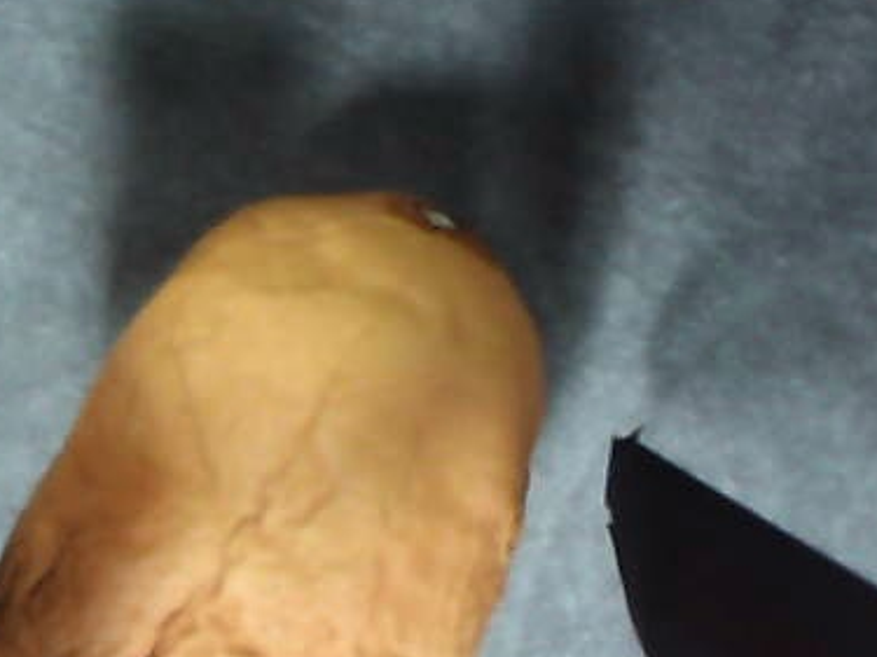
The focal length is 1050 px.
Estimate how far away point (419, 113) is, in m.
0.135
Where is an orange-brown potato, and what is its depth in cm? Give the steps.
Pixel: (244, 592)
Opposite edges: (68, 440), (478, 639)
Size in the image = √((478 − 68)² + (639 − 440)²) = 456 px
Real size ≈ 4.5 cm
Distance = focal length × real size / size in the image = 1050 × 4.5 / 456 = 10.4 cm
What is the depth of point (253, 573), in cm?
10.0
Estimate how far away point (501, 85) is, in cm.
13.2
